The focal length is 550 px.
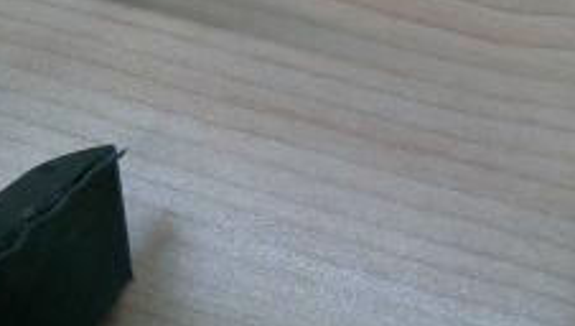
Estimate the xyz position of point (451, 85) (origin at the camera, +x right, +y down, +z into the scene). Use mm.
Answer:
(33, -16, 109)

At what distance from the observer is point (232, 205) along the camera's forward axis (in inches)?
4.09

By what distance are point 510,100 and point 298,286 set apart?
55 mm

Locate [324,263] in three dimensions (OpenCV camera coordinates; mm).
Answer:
(7, 17, 98)

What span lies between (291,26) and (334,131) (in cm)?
2.7

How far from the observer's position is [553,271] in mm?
93

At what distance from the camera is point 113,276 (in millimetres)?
87

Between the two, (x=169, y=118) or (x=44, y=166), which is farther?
(x=169, y=118)

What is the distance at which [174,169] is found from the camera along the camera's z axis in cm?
10.8

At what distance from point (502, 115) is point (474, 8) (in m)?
0.027

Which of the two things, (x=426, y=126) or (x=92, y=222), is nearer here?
(x=92, y=222)

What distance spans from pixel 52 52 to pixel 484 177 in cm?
9.3

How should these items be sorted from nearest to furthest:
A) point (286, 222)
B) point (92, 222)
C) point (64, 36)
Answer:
point (92, 222) → point (286, 222) → point (64, 36)

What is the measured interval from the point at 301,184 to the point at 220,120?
21 millimetres

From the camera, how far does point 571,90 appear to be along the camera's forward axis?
0.346 feet

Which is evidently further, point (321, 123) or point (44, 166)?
point (321, 123)

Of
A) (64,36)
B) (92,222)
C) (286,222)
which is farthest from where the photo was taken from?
(64,36)

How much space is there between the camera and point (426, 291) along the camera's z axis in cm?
9.4

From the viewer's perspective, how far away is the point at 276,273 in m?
0.098

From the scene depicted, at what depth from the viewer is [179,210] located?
10.5 centimetres

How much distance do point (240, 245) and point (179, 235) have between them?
0.037ft

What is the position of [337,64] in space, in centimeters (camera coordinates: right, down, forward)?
(1.0, -2.0, 11.3)

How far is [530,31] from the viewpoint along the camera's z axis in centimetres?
11.2
